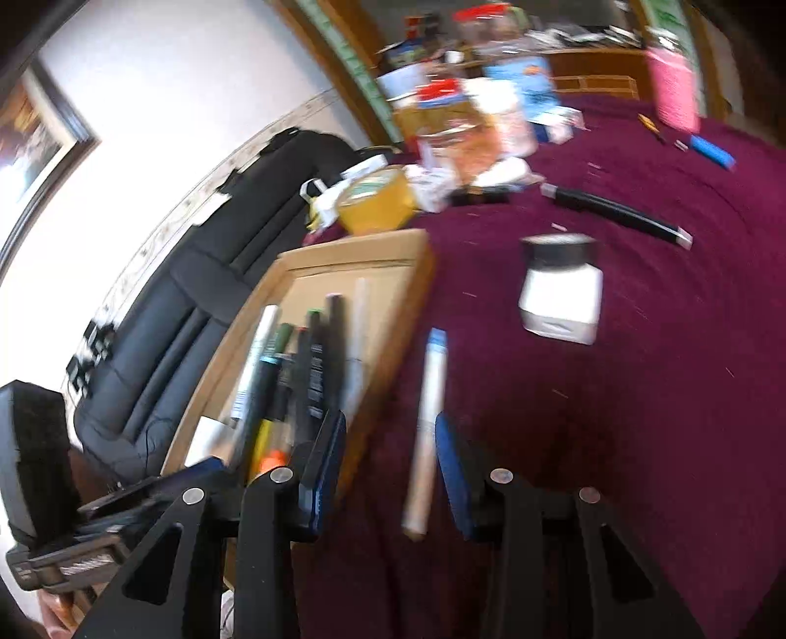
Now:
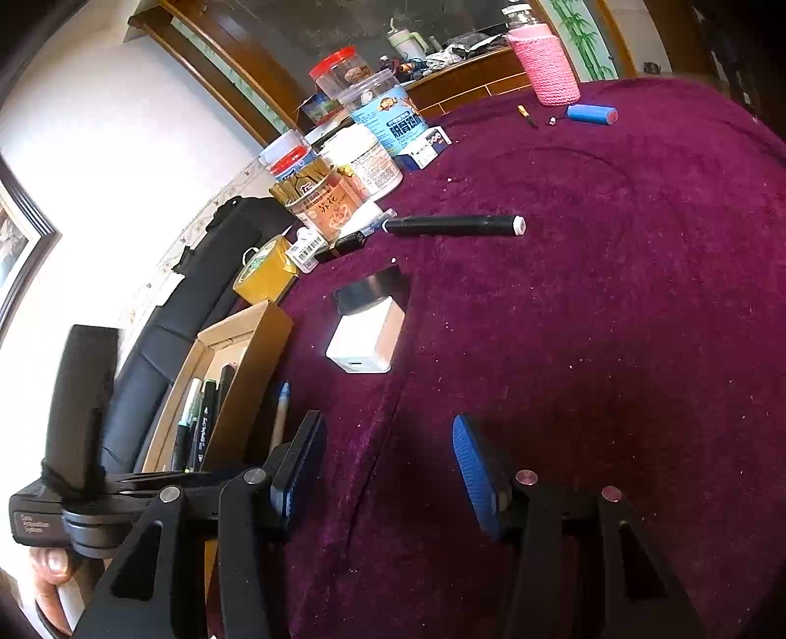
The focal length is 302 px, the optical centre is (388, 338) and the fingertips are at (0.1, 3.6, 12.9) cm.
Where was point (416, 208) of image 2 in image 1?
[568, 182]
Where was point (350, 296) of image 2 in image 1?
[555, 252]
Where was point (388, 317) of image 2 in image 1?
[597, 286]
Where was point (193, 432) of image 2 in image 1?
[278, 372]
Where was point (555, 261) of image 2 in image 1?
[718, 286]
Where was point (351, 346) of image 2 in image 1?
[560, 307]
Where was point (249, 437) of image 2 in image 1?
[392, 386]
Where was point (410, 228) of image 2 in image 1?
[580, 201]
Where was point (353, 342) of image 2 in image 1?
[562, 303]
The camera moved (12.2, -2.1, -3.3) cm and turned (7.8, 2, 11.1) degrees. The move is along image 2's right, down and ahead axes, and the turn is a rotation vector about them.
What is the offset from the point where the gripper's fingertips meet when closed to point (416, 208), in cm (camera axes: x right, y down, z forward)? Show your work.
Match in image 1: (568, 182)
Lens distortion: too large to triangulate
Depth by eye: about 32.1 cm
Right of the camera: about 3.2 cm
Down from the camera: about -14.9 cm
From the fingertips = (right, down, depth) - fingertips = (3.2, -14.9, 32.1) - (0.1, 3.6, 12.9) = (3.1, -18.5, 19.2) cm
Would closing now pinch that exact spot? no
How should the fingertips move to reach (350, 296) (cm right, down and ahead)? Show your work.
Match in image 1: (555, 252)
Lens distortion: too large to triangulate
Depth by eye: about 21.5 cm
Right of the camera = (x - centre x) * depth / focal length = (350 - 388) * 21.5 / 302 = -2.7 cm
Down from the camera = (y - centre y) * depth / focal length = (296 - 338) * 21.5 / 302 = -3.0 cm
From the fingertips = (right, down, depth) - fingertips = (-2.7, -3.0, 21.5) - (0.1, 3.6, 12.9) = (-2.8, -6.6, 8.6) cm
Would closing now pinch that exact spot? no
